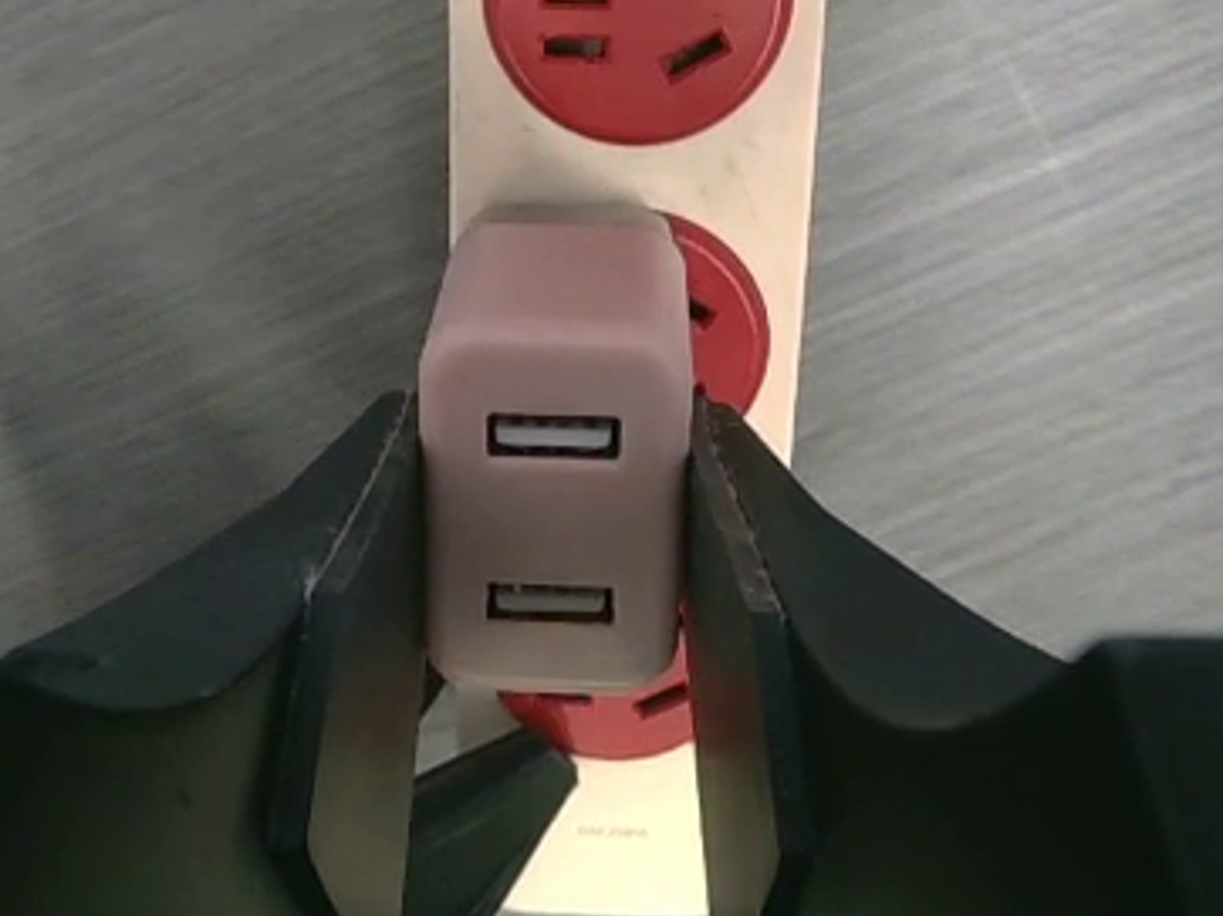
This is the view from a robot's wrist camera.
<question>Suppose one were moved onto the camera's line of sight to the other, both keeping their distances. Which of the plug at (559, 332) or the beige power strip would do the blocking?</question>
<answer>the plug</answer>
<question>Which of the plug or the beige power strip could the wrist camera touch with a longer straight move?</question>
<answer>the beige power strip</answer>
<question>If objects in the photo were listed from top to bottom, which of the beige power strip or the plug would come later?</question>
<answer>the beige power strip</answer>
